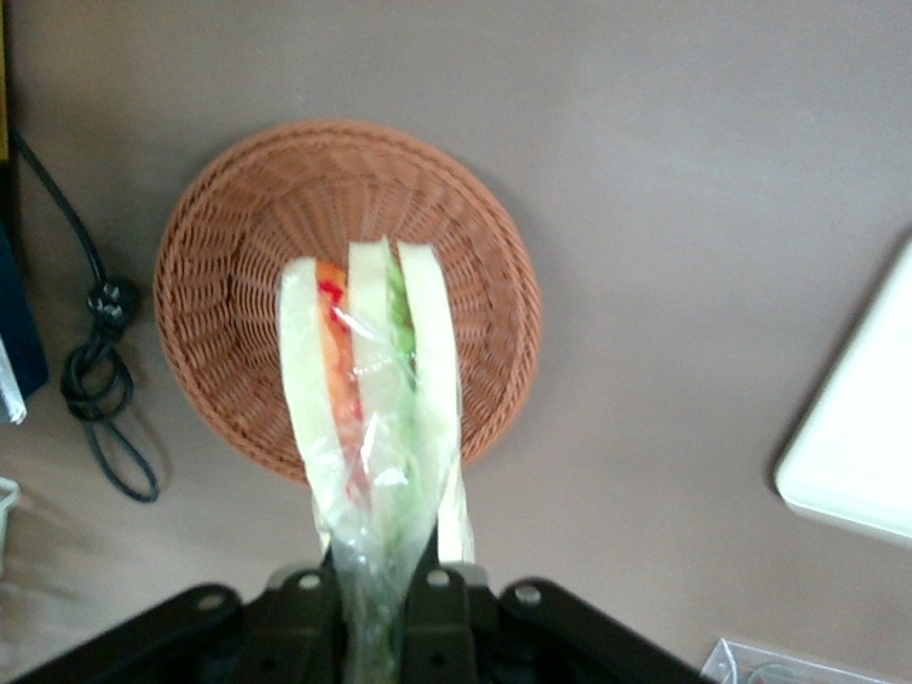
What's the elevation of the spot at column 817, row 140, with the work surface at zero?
0.0 centimetres
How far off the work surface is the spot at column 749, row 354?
0.0 centimetres
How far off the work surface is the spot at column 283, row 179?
2.6 centimetres
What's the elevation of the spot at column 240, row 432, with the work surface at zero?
4.9 centimetres
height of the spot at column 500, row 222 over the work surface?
5.4 centimetres
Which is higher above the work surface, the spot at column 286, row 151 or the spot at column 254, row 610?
the spot at column 254, row 610
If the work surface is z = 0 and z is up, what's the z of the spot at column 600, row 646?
37.4 centimetres
